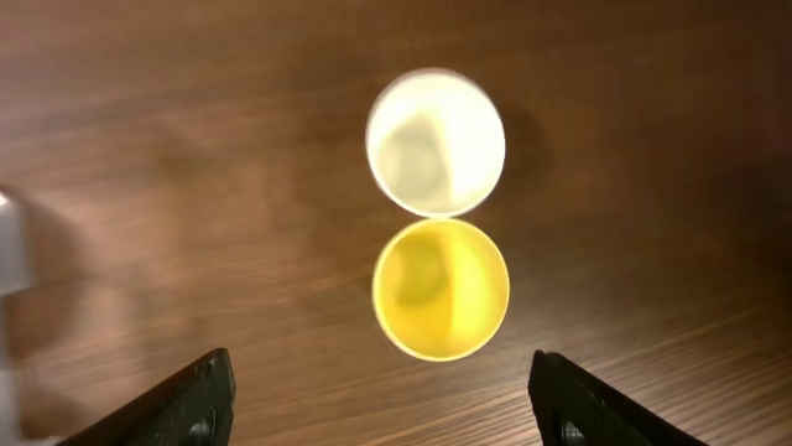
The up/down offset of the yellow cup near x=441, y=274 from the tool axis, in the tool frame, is 0.089 meters down.
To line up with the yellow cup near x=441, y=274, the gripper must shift right.
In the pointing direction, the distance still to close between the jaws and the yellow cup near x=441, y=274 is 0.185 meters.
